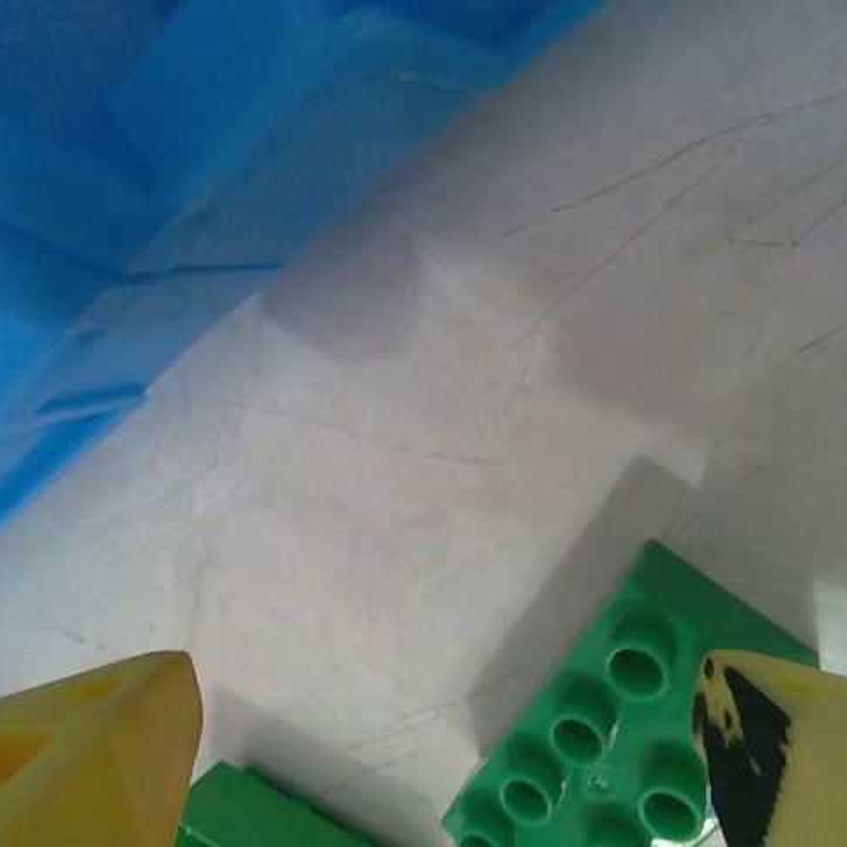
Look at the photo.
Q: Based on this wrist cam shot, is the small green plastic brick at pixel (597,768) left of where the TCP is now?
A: no
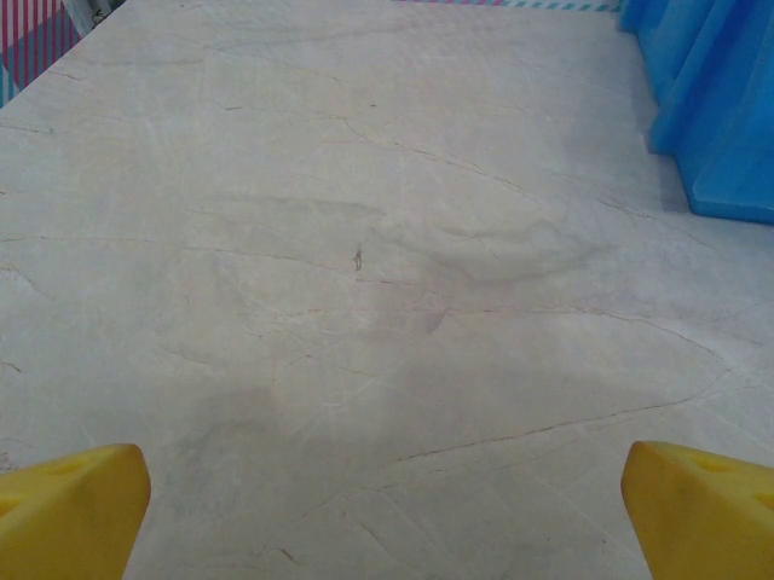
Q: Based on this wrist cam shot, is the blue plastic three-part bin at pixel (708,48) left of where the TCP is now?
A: no
